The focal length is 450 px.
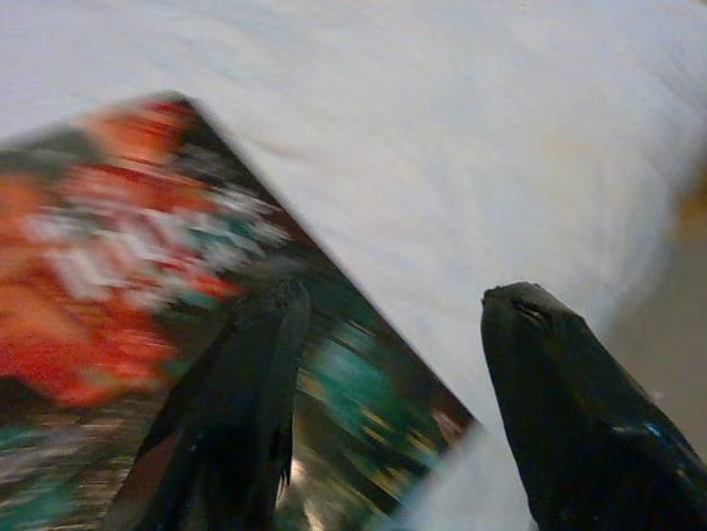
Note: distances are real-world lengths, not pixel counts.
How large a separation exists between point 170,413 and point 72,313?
0.411ft

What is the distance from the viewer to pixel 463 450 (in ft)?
0.636

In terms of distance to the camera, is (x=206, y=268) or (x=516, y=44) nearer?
(x=206, y=268)

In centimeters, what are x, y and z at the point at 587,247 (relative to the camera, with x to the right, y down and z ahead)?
(14.6, -1.5, 28.9)

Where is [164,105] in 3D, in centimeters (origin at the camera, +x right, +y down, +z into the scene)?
(-10.5, -8.9, 24.1)

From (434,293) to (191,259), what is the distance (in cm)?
11.4

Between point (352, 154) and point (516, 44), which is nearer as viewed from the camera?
point (352, 154)

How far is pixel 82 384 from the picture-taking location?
0.506 feet

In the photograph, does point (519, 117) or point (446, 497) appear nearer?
point (446, 497)

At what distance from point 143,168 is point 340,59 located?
0.166 metres

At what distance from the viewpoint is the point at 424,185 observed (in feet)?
0.851

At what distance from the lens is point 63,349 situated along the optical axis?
0.516 feet

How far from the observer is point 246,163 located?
0.235 meters

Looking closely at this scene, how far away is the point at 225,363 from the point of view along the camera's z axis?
2.72 inches

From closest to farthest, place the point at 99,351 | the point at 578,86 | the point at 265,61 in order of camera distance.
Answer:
the point at 99,351 → the point at 265,61 → the point at 578,86

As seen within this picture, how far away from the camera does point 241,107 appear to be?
25.8cm

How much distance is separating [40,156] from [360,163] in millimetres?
154

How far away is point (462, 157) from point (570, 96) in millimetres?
137

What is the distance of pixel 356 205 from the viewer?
0.239m

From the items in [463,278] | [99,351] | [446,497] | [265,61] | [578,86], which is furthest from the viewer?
[578,86]

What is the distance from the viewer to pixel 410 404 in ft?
0.614

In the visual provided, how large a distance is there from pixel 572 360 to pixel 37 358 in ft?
0.552

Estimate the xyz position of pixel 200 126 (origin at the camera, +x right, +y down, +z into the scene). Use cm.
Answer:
(-8.1, -7.3, 22.8)
